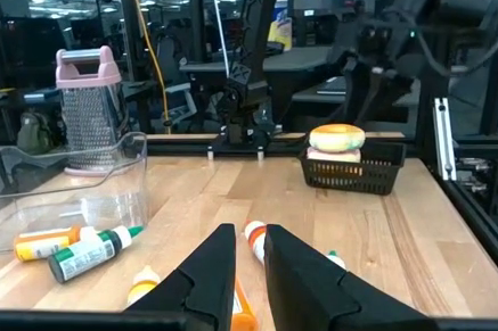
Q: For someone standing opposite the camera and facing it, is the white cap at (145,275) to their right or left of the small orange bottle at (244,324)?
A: Right.
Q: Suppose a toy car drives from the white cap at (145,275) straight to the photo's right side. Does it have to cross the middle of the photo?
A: Yes.
